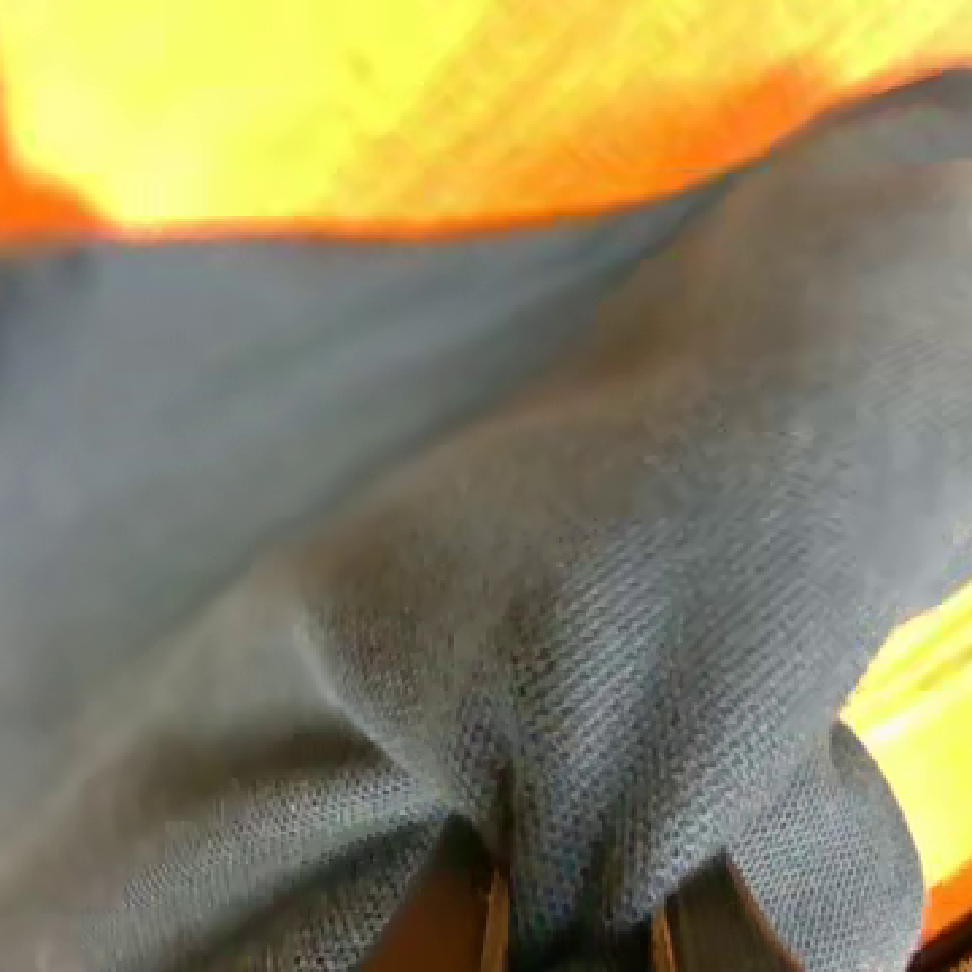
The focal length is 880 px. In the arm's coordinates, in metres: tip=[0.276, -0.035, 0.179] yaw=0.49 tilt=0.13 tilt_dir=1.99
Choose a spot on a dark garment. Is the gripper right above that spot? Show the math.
Dark garment: at (125, 625)
Where the gripper would land: (586, 419)
Error right in the picture ≈ -0.152 m
Error up in the picture ≈ -0.068 m
Picture right, in the arm's axes = (cos(yaw), sin(yaw)) = (cos(0.49), sin(0.49)) = (0.882, 0.471)
Picture up, in the arm's axes = (-sin(yaw), cos(yaw)) = (-0.471, 0.882)
Move = error right · picture right + error up · picture up = -0.152 · (0.882, 0.471) + (-0.068) · (-0.471, 0.882) = (-0.102, -0.132) m
Goal = tip + move = (0.276, -0.035) + (-0.102, -0.132) = (0.174, -0.167) m
Distance to move = √((-0.102)² + (-0.132)²) = 0.167 m
Lined up (within 0.02 m)? 0.167 ≥ 0.02, so no
